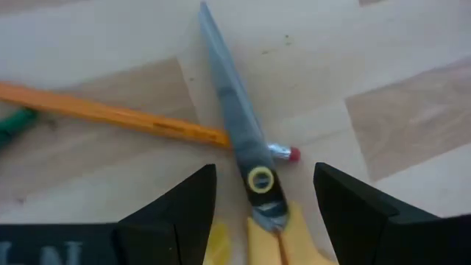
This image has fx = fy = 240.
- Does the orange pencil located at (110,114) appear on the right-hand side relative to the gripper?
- nope
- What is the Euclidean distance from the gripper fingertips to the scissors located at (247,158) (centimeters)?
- Around 1.2 centimeters, I'd say.
